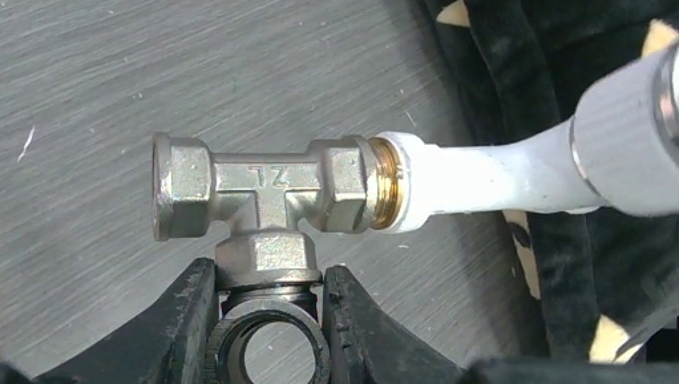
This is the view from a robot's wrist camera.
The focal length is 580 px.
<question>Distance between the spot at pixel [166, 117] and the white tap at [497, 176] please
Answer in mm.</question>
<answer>293 millimeters.</answer>
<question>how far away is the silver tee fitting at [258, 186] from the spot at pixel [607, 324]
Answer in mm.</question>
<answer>411 millimeters.</answer>
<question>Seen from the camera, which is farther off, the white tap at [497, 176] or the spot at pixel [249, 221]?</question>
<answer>The white tap at [497, 176].</answer>
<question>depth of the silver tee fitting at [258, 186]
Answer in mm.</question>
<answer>133 millimeters.</answer>
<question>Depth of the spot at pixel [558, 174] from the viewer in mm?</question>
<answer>169 millimeters.</answer>
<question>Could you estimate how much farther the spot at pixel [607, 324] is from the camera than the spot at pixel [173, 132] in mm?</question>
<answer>64 millimeters.</answer>
